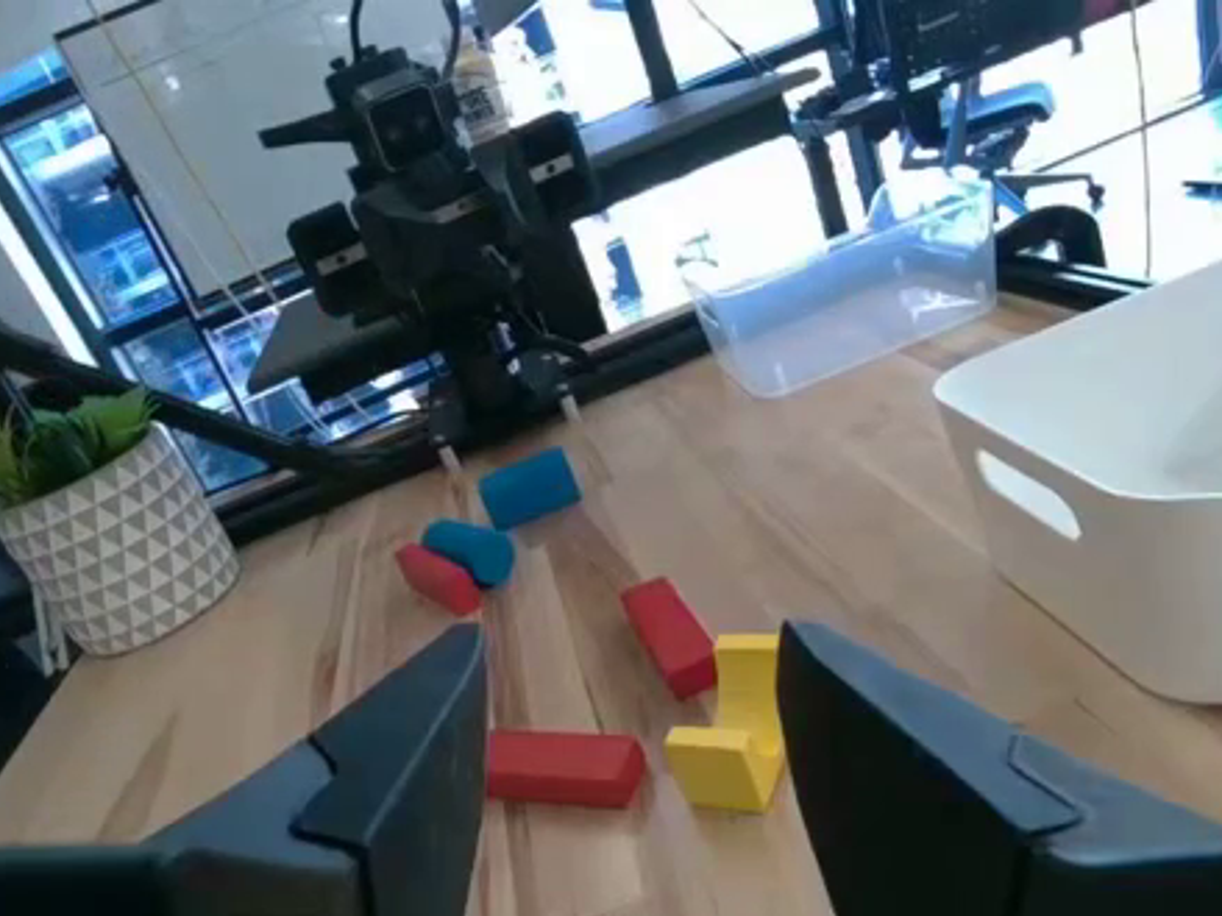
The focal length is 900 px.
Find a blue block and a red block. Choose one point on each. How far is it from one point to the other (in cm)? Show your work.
Blue block: at (463, 541), depth: about 52.9 cm
Red block: at (549, 767), depth: about 34.7 cm
Difference across the image: about 9.5 cm
Depth difference = 52.9 - 34.7 = 18.2 cm
Total distance = sqrt(difference across the image^2 + depth difference^2) = sqrt(9.5^2 + 18.2^2) = 20.5 cm
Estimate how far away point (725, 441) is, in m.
0.584
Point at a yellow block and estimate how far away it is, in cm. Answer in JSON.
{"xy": [727, 775], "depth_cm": 30.4}
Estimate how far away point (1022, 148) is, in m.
3.492
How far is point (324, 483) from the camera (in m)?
0.762
